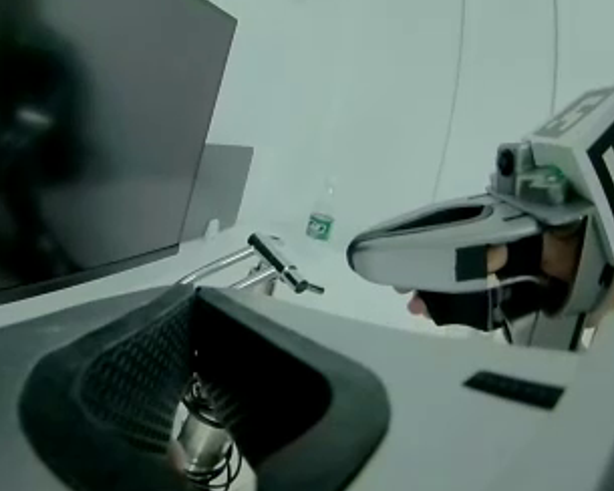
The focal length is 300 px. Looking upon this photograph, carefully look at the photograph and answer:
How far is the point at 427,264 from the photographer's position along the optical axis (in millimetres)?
177

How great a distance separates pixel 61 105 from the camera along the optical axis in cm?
17.3

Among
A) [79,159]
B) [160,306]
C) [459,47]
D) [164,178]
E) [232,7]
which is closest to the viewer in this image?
[160,306]

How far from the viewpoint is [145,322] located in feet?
0.262

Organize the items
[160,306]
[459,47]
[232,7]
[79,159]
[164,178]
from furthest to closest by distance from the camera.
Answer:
[459,47]
[232,7]
[164,178]
[79,159]
[160,306]

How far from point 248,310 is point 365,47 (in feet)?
3.401

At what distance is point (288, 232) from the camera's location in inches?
39.12

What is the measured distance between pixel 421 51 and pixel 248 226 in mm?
762

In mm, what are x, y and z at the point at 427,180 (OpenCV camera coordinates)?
(369, -179, 944)

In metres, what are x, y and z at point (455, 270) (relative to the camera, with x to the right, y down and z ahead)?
(0.080, 0.016, 0.174)

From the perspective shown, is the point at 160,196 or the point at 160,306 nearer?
the point at 160,306

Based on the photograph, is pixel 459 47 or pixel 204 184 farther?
pixel 459 47

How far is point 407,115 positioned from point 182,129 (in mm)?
786

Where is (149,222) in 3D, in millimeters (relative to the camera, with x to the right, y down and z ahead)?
(-197, -21, 357)

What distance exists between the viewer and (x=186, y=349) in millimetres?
103

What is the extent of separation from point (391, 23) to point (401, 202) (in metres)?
0.564

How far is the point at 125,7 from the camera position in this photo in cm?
17.5

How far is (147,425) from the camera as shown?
0.083m

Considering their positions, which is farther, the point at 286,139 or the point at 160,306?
the point at 286,139

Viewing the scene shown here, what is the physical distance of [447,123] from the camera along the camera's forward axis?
88.3cm

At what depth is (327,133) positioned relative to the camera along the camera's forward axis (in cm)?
99.4

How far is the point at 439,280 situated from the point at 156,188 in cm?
31.0

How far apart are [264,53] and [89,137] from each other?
2.269 feet
